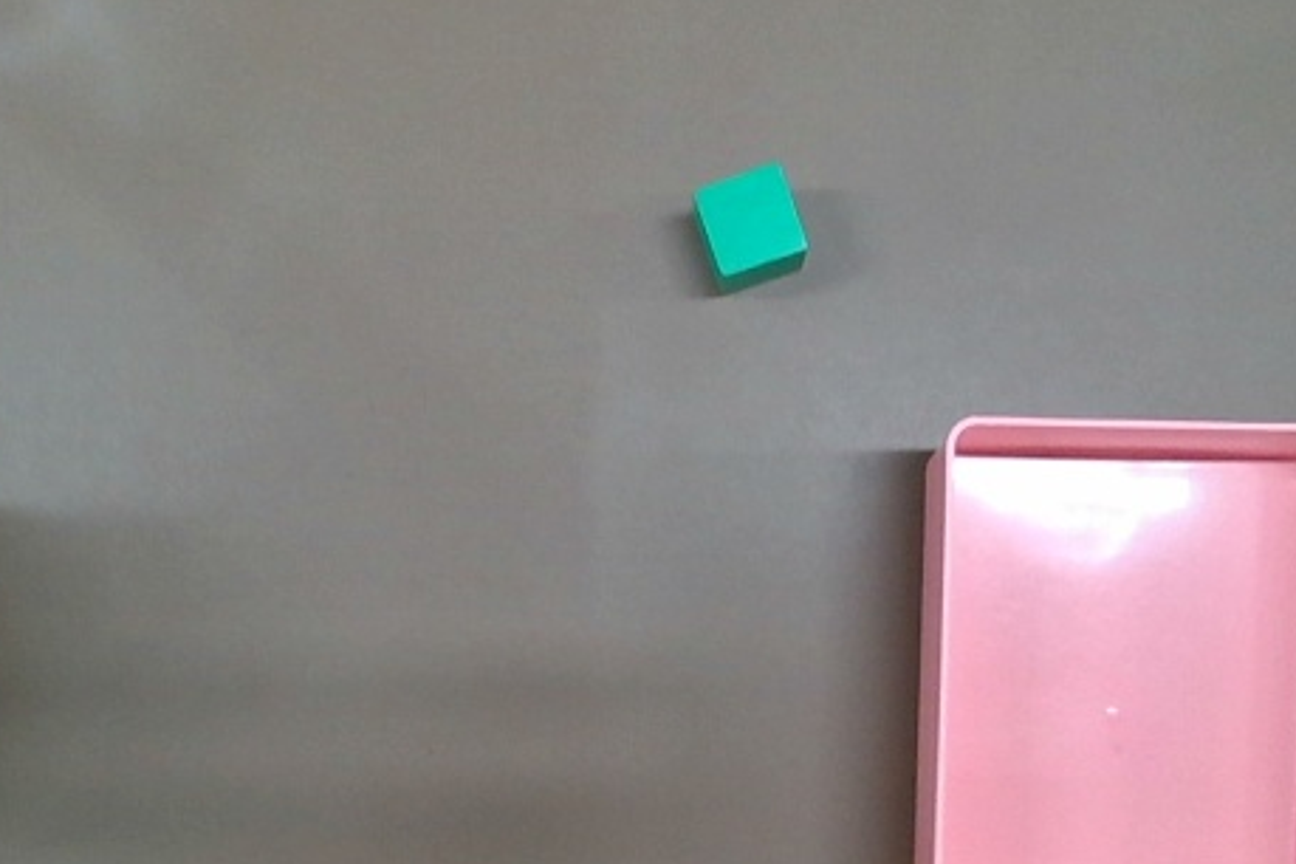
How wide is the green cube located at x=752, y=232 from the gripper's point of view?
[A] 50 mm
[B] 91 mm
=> A
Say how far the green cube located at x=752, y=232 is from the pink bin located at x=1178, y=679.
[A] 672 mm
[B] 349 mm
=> B
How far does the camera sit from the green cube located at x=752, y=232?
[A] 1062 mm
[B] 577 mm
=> B
